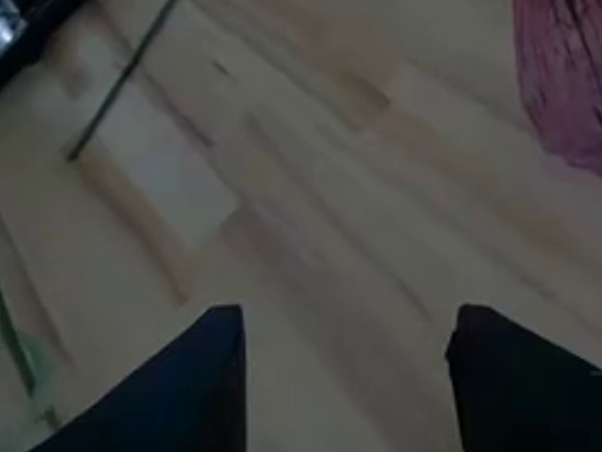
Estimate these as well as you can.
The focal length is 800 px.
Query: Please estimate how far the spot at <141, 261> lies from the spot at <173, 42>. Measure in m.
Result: 0.177
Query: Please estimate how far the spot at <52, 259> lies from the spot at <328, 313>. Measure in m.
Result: 0.217
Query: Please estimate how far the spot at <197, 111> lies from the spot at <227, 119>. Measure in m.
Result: 0.028
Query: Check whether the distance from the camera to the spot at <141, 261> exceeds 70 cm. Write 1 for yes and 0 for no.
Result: 0
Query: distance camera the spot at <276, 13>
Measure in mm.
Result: 514
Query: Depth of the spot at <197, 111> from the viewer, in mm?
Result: 507
